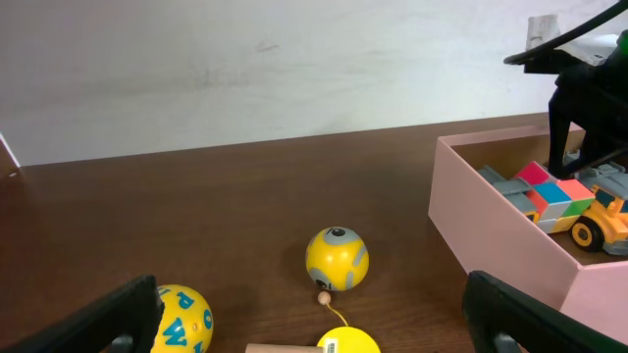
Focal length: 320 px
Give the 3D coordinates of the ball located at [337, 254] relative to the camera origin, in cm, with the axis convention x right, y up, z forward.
(1.9, -6.5, 27.0)
